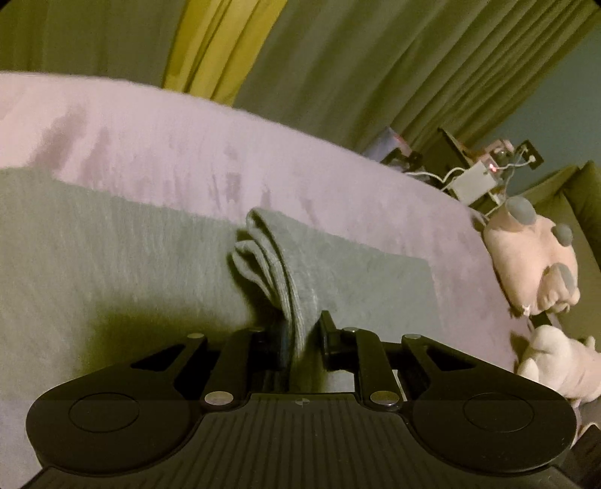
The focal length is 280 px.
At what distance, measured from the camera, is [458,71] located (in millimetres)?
1020

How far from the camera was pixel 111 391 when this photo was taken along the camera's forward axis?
53 mm

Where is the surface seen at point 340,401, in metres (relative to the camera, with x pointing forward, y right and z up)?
(0.060, 0.010, -0.037)

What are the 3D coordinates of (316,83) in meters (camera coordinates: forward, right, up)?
(1.000, 0.061, 0.664)

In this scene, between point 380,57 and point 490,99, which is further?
point 490,99

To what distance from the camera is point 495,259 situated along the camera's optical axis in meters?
0.60

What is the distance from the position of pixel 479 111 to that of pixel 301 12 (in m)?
1.21

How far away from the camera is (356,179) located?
0.42m

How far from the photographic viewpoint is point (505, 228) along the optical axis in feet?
1.95

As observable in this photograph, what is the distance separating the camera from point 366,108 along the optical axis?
1.16 m

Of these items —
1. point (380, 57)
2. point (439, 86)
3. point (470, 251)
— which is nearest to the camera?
point (470, 251)

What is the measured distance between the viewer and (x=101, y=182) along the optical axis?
0.19 m

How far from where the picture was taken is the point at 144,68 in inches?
28.66

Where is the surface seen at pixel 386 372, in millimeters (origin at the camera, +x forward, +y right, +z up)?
(72, 24, -35)

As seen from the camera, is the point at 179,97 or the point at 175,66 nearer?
the point at 179,97

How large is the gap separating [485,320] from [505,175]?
134.7 centimetres

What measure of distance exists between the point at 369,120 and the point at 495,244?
0.88 metres

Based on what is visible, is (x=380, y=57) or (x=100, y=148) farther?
(x=380, y=57)

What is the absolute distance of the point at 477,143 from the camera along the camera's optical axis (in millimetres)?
1521

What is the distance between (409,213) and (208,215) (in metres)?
0.35

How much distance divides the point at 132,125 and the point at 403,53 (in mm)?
1150

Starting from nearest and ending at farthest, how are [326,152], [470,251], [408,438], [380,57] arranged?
[408,438], [326,152], [470,251], [380,57]

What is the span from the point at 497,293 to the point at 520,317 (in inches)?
5.96
